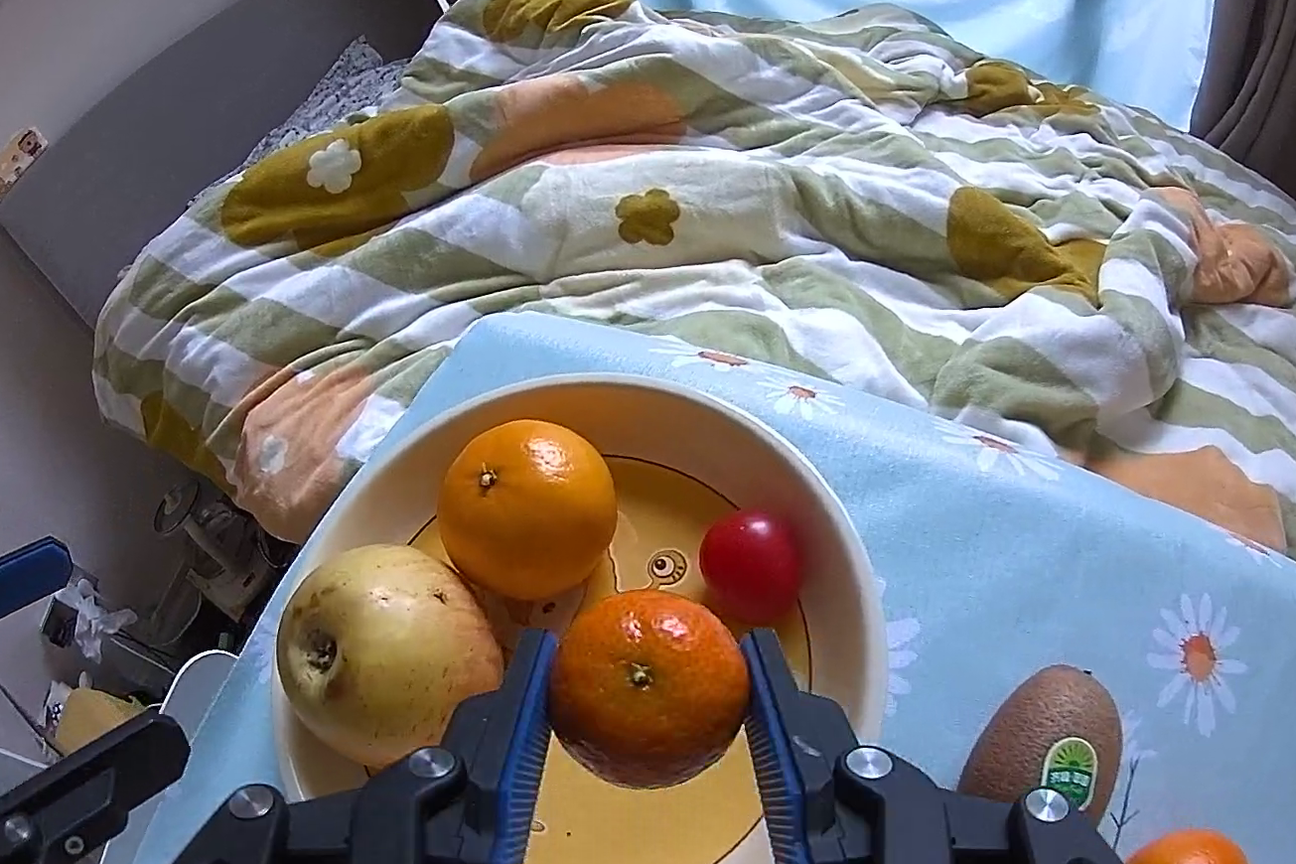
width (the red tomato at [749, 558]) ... 0.03 metres.
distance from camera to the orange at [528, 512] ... 0.17 metres.
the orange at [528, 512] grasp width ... 0.05 metres.
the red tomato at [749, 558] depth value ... 0.18 metres.
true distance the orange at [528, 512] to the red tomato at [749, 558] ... 0.07 metres.
